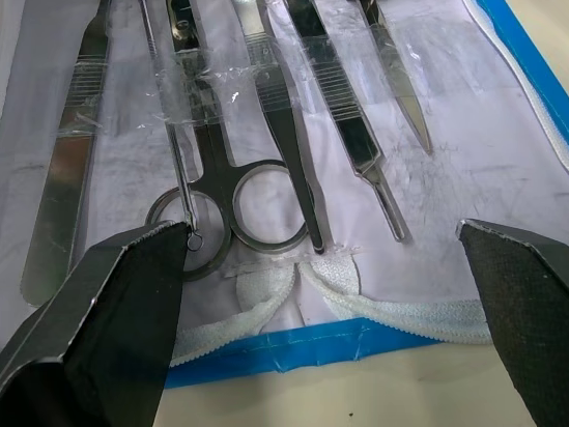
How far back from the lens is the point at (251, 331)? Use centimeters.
The point at (251, 331) sits about 9.2 centimeters away.

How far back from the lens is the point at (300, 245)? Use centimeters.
The point at (300, 245) sits about 10.2 centimeters away.

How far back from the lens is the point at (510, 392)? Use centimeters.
The point at (510, 392) sits about 8.5 centimeters away.

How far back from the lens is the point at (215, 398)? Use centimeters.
The point at (215, 398) sits about 8.7 centimeters away.

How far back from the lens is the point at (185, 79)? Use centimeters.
The point at (185, 79) sits about 12.9 centimeters away.

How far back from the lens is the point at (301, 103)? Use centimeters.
The point at (301, 103) sits about 12.2 centimeters away.

